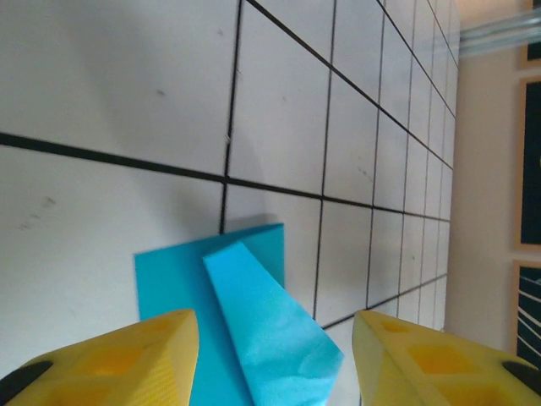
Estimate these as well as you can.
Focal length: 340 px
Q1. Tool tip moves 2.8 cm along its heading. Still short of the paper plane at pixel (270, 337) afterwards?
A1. Yes

